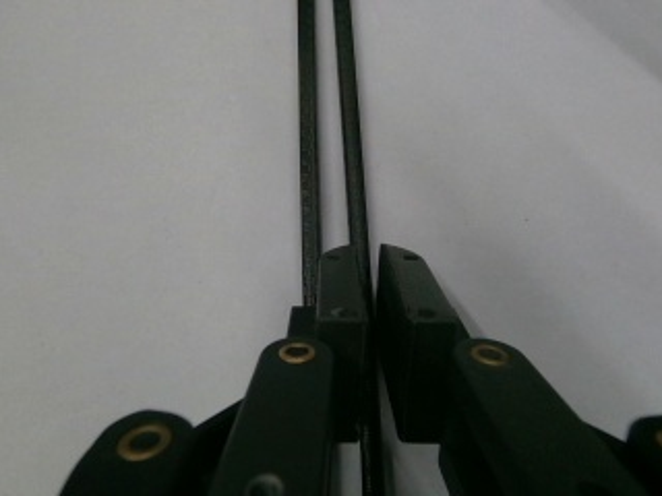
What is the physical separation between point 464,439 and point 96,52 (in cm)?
16.2

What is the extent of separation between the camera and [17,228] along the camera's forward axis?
0.415 ft

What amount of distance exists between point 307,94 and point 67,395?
10.5 cm

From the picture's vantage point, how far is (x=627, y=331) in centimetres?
10.8

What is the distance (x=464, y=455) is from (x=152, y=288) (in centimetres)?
8.8

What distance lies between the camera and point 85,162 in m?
0.13

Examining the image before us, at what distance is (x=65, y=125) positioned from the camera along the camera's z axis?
140 millimetres

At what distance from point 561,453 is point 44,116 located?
0.533 feet

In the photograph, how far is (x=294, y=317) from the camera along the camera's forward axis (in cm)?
8.7

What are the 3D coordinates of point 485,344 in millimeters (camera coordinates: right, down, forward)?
(24, 15, 70)

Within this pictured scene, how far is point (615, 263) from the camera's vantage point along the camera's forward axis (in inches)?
4.51

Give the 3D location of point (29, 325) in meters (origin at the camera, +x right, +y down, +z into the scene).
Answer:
(-0.079, 0.020, 0.115)

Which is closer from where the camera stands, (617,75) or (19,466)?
(19,466)

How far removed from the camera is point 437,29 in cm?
14.7

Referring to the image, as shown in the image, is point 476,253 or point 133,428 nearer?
point 133,428

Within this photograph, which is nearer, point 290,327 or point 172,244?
point 290,327

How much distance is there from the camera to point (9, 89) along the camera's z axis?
0.15m

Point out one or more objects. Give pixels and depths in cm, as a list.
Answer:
- white table [71,207]: 12.8 cm
